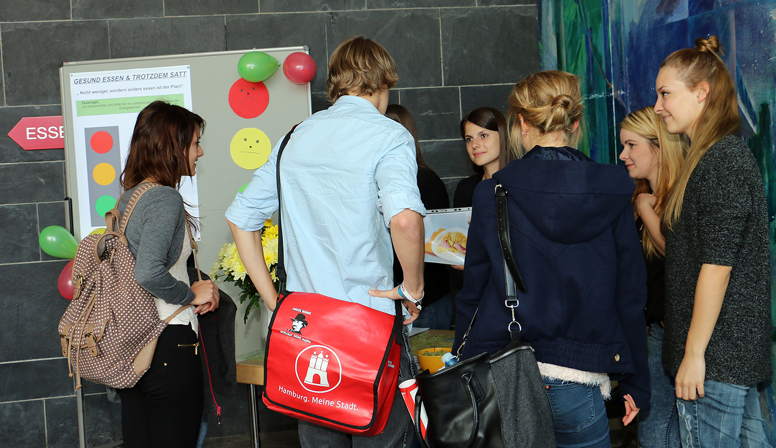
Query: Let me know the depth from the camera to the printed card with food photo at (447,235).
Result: Roughly 247.0 centimeters
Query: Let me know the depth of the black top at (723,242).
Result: Roughly 168.3 centimeters
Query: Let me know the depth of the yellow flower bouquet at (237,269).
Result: Roughly 233.0 centimeters
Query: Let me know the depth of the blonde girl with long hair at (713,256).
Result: Roughly 169.5 centimeters
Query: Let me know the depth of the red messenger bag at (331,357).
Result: Roughly 167.7 centimeters
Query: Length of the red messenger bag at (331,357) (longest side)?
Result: Roughly 73.4 centimeters
